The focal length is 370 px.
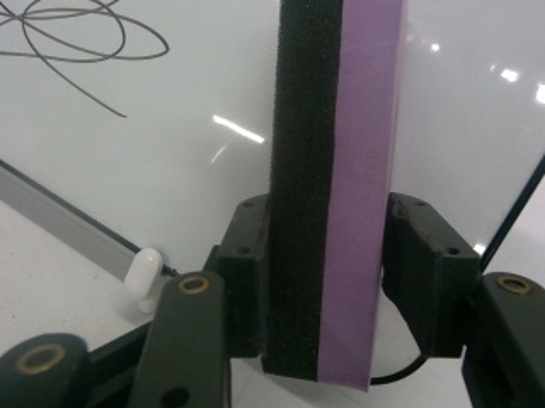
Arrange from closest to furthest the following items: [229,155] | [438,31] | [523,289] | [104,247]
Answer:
1. [523,289]
2. [438,31]
3. [229,155]
4. [104,247]

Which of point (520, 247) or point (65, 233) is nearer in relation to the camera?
point (65, 233)

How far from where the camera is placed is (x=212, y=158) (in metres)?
0.147

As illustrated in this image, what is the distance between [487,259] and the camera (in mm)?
119

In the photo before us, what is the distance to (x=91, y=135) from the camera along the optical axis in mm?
166

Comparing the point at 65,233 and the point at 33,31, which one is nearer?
the point at 33,31

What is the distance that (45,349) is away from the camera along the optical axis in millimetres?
59

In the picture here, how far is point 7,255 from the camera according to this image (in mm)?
186

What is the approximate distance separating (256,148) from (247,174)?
0.010m

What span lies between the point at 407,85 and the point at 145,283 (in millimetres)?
125

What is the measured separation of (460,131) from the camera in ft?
0.385

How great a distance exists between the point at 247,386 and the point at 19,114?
0.530ft

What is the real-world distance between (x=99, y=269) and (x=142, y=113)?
0.267 ft

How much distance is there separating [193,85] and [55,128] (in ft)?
0.236

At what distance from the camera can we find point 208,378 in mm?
50

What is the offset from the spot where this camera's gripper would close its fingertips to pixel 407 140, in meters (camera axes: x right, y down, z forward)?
(0.030, -0.028, 0.011)

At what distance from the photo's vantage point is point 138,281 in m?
0.155

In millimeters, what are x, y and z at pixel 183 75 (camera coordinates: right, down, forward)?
(-35, -51, 149)

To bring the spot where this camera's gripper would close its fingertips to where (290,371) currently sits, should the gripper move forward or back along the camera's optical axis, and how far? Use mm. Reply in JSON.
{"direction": "back", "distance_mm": 18}

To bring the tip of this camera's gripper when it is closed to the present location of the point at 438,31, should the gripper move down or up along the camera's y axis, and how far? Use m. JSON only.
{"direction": "up", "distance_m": 0.063}

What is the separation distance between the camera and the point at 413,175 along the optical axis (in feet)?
0.404

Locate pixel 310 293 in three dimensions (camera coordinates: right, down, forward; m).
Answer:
(0.009, 0.022, 0.089)

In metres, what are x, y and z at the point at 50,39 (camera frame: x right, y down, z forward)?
(-0.098, -0.073, 0.169)

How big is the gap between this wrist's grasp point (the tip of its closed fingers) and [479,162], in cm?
5.5

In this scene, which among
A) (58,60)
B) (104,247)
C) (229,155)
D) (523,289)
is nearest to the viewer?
(523,289)

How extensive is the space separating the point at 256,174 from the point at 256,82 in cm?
3.4

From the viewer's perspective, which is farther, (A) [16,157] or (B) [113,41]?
(A) [16,157]
